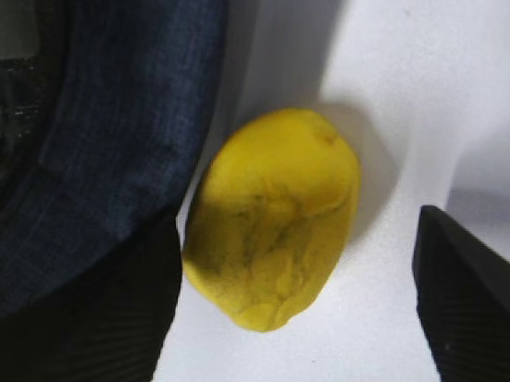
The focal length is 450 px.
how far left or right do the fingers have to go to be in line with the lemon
left: 0.6cm
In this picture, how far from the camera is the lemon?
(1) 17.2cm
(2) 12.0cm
(2) 12.0cm
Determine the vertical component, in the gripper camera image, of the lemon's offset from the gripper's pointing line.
up: 0.7cm
